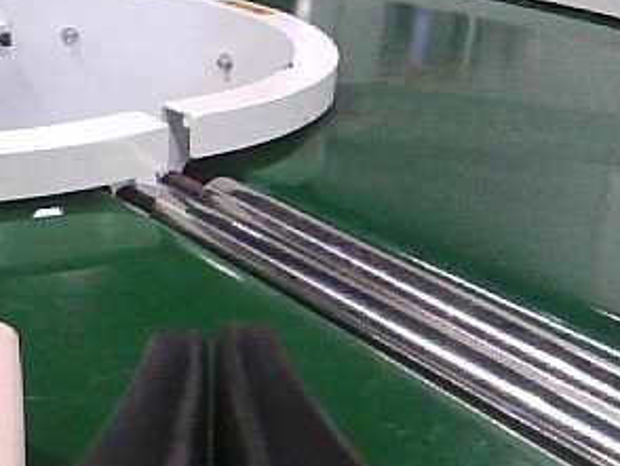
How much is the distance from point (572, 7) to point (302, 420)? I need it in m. 1.378 m
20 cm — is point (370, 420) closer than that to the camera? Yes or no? no
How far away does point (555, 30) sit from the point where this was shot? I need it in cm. 126.6 cm
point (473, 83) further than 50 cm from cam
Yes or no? yes
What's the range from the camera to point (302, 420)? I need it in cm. 9.7 cm
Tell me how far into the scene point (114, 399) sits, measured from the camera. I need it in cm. 45.9 cm
